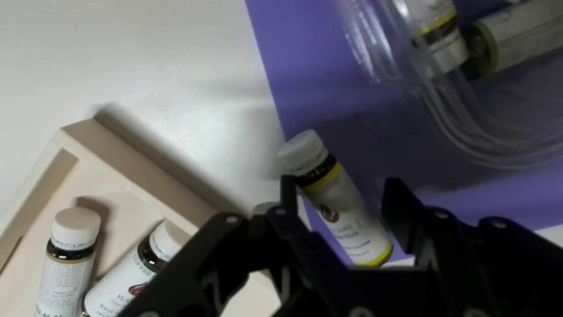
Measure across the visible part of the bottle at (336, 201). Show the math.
True size ~ 2.3 cm
Edges: (319, 215), (355, 187)
Size in the image = sqrt((355 - 319)**2 + (215 - 187)**2) = 46 px
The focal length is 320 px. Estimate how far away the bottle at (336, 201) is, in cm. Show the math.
Depth = focal length * true size / size in the image = 320 * 2.3 / 46 = 16.0 cm
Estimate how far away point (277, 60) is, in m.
0.158
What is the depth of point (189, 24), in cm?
15.4
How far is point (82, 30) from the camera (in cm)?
15.6
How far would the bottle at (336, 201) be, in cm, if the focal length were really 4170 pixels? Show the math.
Depth = focal length * true size / size in the image = 4170 * 2.3 / 46 = 208.5 cm
